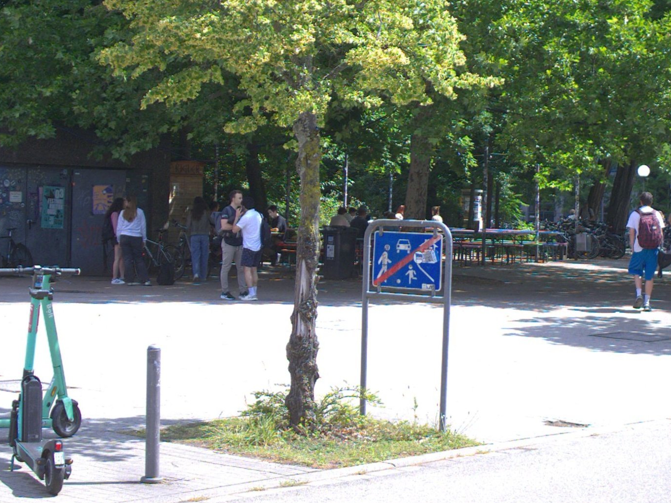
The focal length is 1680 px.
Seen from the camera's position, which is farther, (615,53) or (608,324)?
(615,53)

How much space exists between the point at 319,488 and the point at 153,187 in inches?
1030

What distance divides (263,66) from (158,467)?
2648 mm

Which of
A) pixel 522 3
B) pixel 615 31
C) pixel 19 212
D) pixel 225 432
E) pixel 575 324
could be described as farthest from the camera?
pixel 19 212

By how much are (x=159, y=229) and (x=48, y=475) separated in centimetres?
2245

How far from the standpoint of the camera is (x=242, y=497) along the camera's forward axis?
32.2 feet

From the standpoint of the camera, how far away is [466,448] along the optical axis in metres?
12.0

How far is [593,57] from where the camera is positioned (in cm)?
2673

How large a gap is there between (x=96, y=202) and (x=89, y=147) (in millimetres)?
1135

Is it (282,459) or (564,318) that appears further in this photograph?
(564,318)

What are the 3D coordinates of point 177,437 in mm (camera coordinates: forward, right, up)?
(12058, -1136, -1323)

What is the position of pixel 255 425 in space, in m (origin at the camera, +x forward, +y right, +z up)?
(12.78, -0.61, -1.31)

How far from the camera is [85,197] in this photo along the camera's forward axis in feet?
113

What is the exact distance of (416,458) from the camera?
11571mm

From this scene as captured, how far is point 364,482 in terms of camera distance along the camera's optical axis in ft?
34.9

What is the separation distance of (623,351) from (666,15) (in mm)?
11574

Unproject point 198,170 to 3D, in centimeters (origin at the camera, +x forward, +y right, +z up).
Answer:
(3770, -308, 181)

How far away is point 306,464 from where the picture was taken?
35.8 feet

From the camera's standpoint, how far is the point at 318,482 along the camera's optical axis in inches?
411

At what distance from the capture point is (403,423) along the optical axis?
1323cm

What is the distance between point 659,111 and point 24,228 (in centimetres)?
1317

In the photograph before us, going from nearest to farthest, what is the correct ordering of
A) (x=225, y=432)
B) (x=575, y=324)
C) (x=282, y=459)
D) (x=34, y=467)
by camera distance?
1. (x=34, y=467)
2. (x=282, y=459)
3. (x=225, y=432)
4. (x=575, y=324)

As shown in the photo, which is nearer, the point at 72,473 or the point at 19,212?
the point at 72,473
